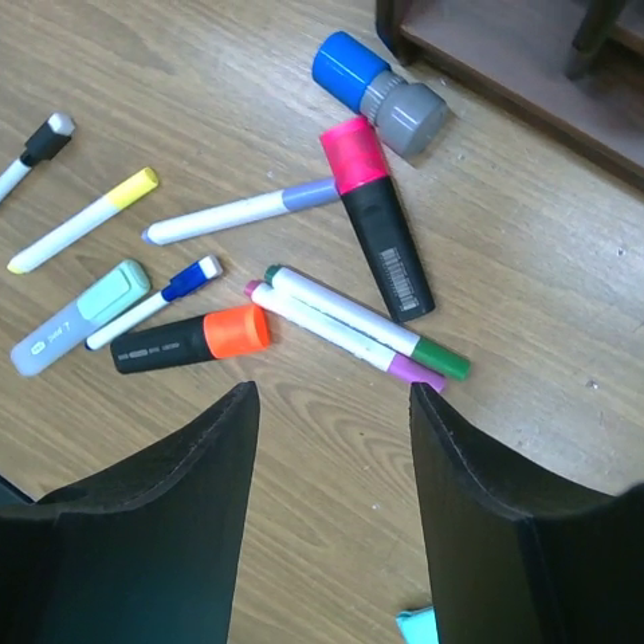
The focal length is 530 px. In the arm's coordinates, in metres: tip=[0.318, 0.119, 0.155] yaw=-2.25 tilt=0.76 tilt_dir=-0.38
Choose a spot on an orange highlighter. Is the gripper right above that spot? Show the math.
Orange highlighter: pixel (235, 332)
Spot straight below the gripper: (410, 323)
Error right in the picture: about -0.098 m
Error up in the picture: about -0.006 m
Picture right, in the arm's axes = (cos(yaw), sin(yaw)) = (cos(-2.25), sin(-2.25)) = (-0.628, -0.778)
Picture up, in the arm's axes = (-sin(yaw), cos(yaw)) = (0.778, -0.628)
Move = error right * picture right + error up * picture up = -0.098 * (-0.628, -0.778) + (-0.006) * (0.778, -0.628) = (0.057, 0.080) m
New position = tip + move = (0.318, 0.119) + (0.057, 0.080) = (0.375, 0.199) m
Length of the move = sqrt(0.057^2 + 0.080^2) = 0.098 m
Lined up (within 0.02 m)? 0.098 >= 0.02, so no
